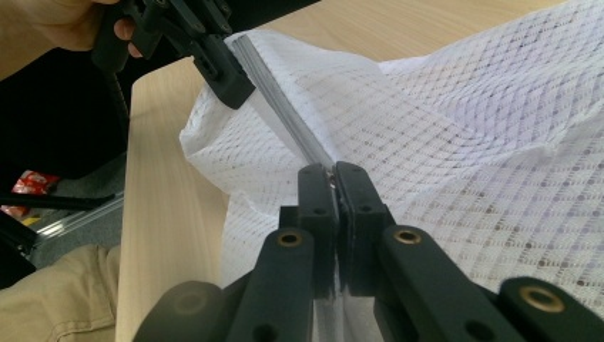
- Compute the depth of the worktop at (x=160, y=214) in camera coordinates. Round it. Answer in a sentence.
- That's 24 cm.
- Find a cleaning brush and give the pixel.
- I can't answer that: there isn't a cleaning brush in the photo.
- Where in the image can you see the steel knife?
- The camera can't see the steel knife from here.
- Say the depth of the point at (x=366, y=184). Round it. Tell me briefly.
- Close to 9 cm.
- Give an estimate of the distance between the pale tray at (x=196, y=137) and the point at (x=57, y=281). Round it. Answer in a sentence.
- I don't see the pale tray anywhere in the frame.
